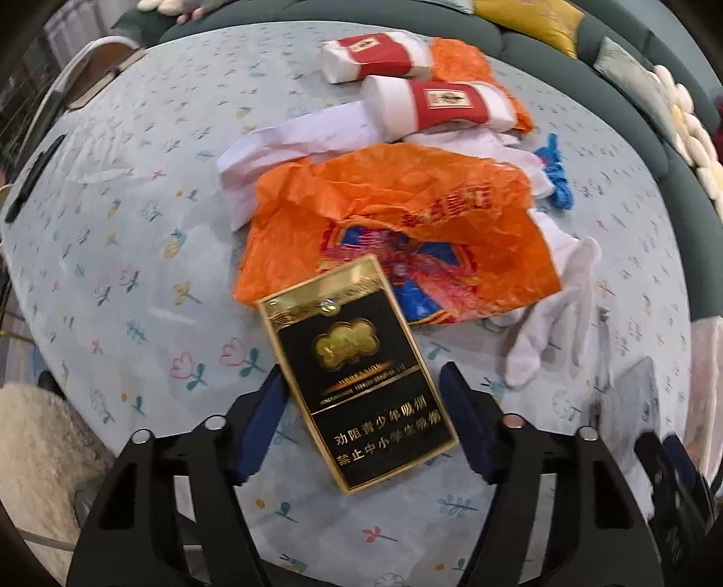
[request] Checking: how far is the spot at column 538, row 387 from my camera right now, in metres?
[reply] 0.12
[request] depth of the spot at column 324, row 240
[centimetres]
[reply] 13
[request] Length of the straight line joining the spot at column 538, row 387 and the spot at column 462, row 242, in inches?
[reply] 3
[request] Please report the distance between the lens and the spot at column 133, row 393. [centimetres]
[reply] 11
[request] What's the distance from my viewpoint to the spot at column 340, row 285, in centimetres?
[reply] 12
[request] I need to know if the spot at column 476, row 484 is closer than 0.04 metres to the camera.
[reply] no
